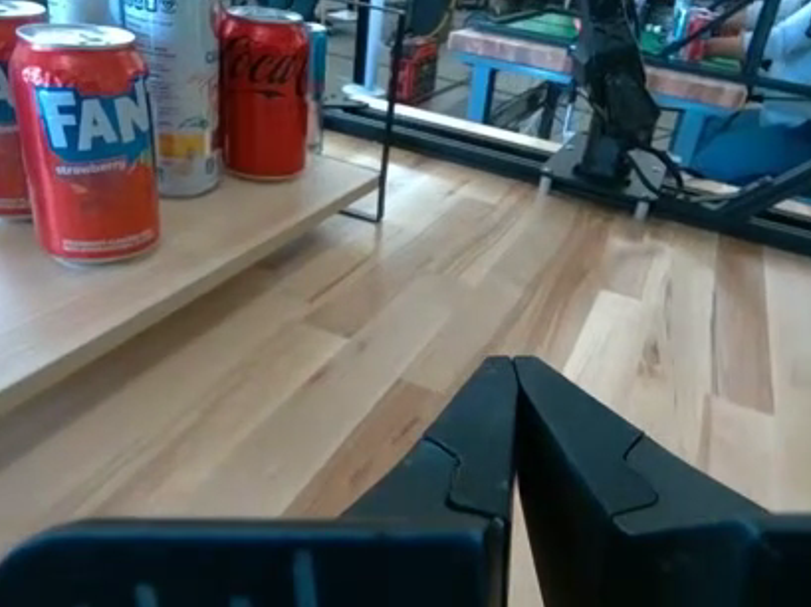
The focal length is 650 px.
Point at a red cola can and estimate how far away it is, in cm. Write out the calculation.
Pixel: (264, 42)
Opposite edges: (264, 8), (264, 179)
Apparent size = 179 - 8 = 171 px
Actual size ≈ 12.1 cm
Depth = focal length · actual size / apparent size = 650 · 12.1 / 171 = 46.0 cm
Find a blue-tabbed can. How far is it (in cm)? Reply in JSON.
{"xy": [318, 64], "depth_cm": 51.3}
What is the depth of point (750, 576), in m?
0.037
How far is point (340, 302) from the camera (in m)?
0.452
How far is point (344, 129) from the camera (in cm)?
80.1
